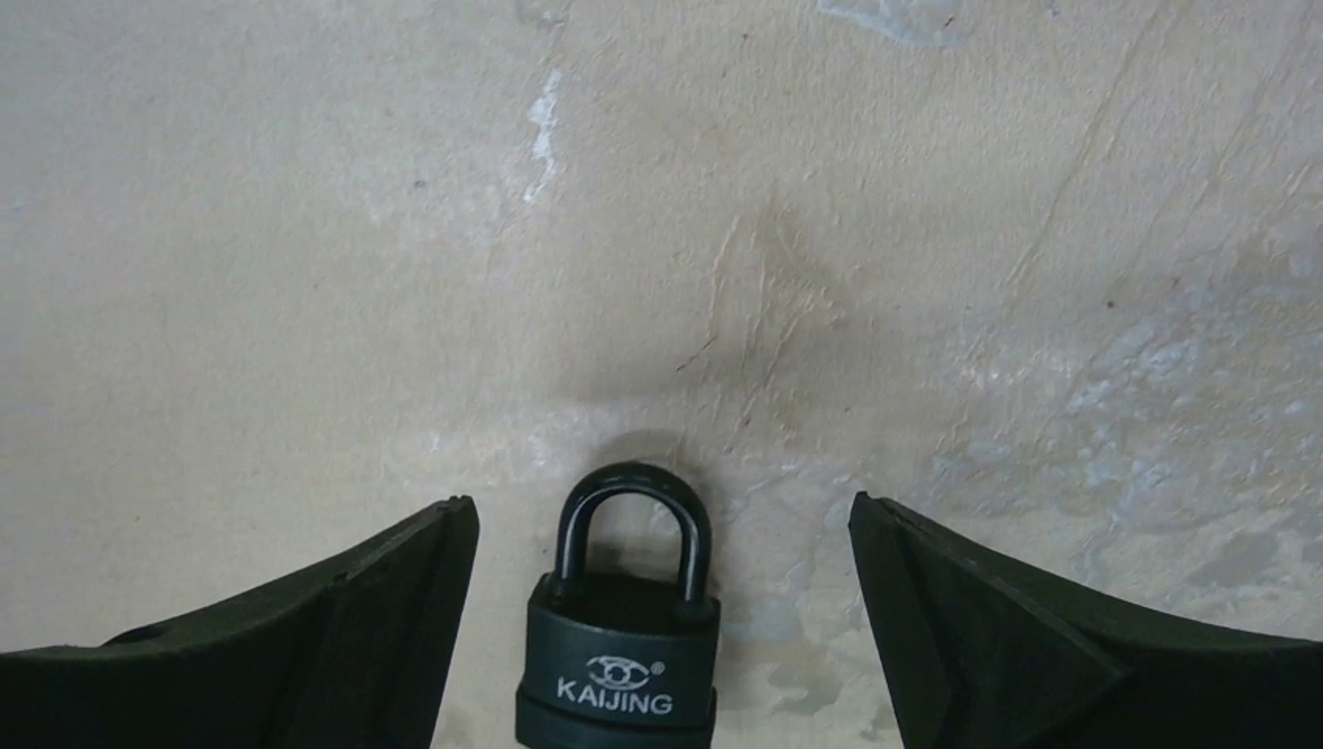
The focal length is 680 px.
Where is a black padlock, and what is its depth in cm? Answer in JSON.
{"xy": [618, 693], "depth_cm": 18.1}
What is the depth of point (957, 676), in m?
0.096
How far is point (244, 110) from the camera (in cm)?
16.8
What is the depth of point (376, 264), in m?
0.177
